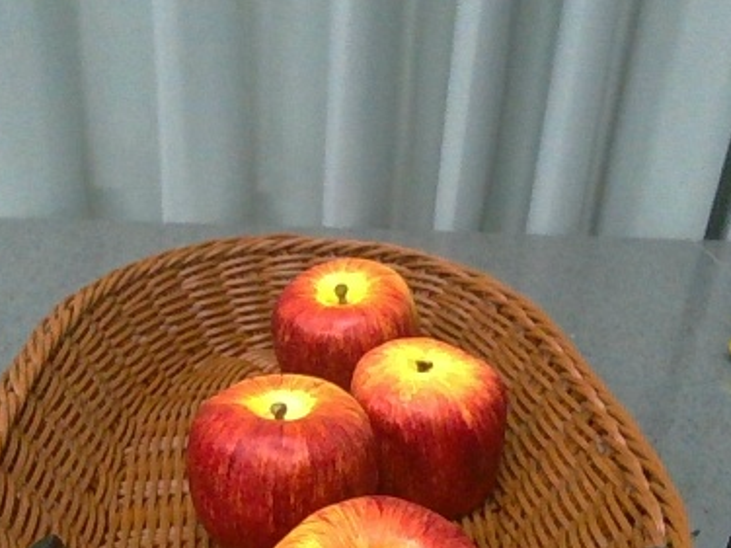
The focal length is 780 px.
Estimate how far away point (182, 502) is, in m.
0.328
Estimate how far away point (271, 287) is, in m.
0.447
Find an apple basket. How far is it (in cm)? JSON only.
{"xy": [73, 449], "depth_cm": 32.4}
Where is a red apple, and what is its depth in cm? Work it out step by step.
Pixel: (281, 445)
Edges: (193, 505), (357, 403)
Size in pixels = sqrt((357 - 193)^2 + (505 - 403)^2) = 193 px
Real size: about 7.0 cm
Depth = focal length * real size / size in pixels = 780 * 7.0 / 193 = 28.3 cm
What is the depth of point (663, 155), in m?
0.661
